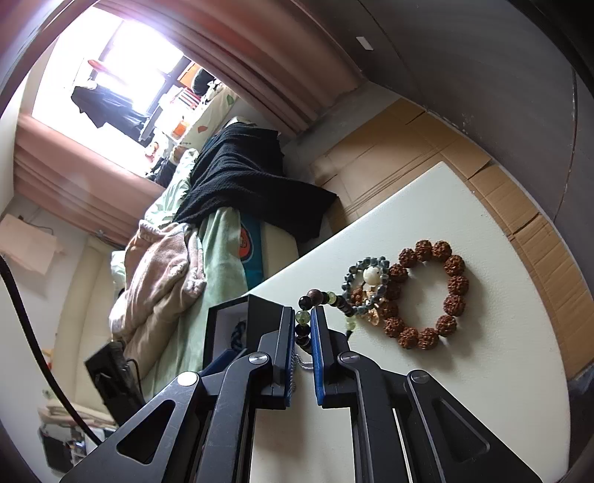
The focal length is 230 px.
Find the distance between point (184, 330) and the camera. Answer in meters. Somewhere near 0.479 m.
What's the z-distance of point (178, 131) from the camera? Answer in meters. Looks like 1.507 m.
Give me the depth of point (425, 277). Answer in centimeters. It's about 18.5 cm away.
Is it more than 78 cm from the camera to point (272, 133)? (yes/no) yes
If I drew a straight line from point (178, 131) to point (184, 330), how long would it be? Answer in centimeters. Roughly 175.7 cm.
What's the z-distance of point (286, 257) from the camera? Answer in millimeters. Close to 751 mm.
